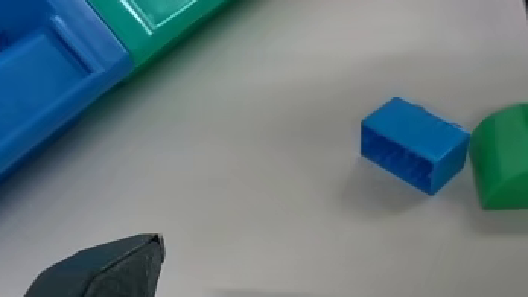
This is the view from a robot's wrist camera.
The overall length of the blue block at (413, 143) works out to 1.4 inches.
The physical width of the blue block at (413, 143) comes out to 0.9 inches.
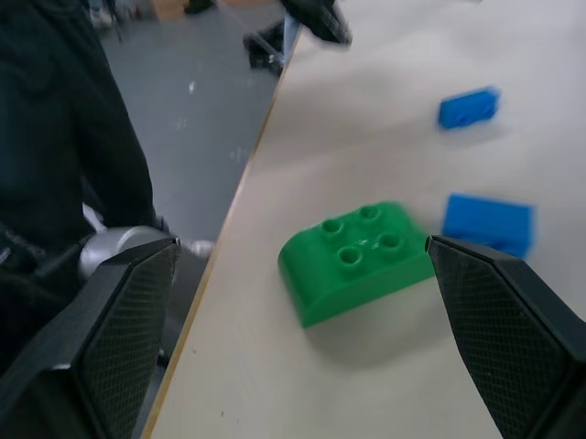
The overall length of the green block at (363, 255) works out to 2.2 inches.
The physical width of the green block at (363, 255) comes out to 1.3 inches.
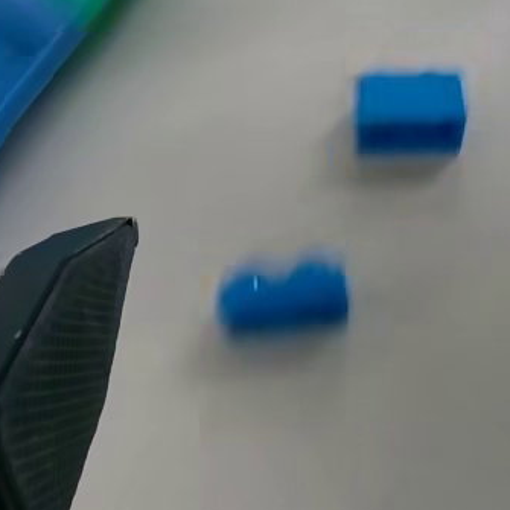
The physical width of the small blue block at (407, 111) comes out to 1.3 inches.
